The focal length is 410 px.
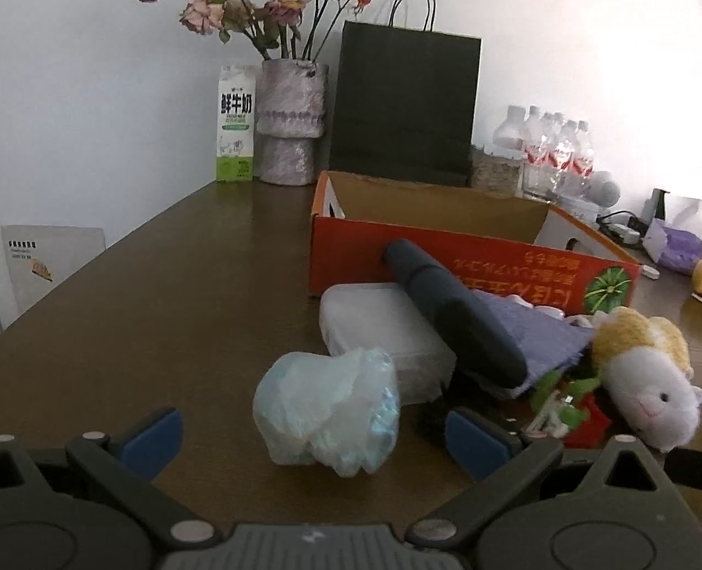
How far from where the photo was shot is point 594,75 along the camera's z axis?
2.414 ft

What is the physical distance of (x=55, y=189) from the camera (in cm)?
88.6

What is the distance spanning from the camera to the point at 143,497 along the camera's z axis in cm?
6.1

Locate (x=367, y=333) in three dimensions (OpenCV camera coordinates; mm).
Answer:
(10, 28, 242)

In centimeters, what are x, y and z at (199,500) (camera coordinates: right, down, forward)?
(-7.0, 10.1, 16.5)

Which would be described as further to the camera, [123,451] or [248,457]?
[248,457]

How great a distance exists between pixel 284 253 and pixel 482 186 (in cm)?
47.5

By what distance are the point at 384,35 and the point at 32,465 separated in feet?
2.578

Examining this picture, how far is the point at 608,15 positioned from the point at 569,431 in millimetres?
987

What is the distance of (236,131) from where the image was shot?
29.16 inches

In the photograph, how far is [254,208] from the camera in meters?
0.612

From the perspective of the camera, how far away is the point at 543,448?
8.5 centimetres

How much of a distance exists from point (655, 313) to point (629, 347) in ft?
0.908

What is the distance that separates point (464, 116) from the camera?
69.4cm

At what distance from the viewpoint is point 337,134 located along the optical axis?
0.727 metres

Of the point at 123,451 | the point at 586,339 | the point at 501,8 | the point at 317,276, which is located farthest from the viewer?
the point at 501,8

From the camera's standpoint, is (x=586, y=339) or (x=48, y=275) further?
(x=48, y=275)

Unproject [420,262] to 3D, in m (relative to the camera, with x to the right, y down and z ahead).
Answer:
(0.045, -0.015, 0.268)

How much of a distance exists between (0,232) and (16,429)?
1194mm

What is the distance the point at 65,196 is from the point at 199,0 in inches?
26.56

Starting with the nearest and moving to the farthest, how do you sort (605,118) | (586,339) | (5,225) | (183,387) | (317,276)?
(183,387)
(586,339)
(317,276)
(605,118)
(5,225)

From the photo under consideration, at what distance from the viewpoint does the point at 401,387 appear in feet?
0.770

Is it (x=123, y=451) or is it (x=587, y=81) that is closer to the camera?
(x=123, y=451)
